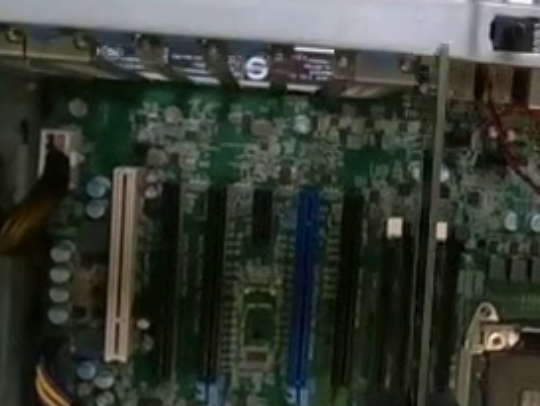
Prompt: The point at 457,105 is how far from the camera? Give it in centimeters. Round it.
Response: 36 cm

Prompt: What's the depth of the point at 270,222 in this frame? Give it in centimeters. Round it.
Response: 35 cm

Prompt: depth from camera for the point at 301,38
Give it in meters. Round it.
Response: 0.21 m

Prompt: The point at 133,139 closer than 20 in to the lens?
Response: yes

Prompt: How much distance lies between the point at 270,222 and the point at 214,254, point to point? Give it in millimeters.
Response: 29 mm

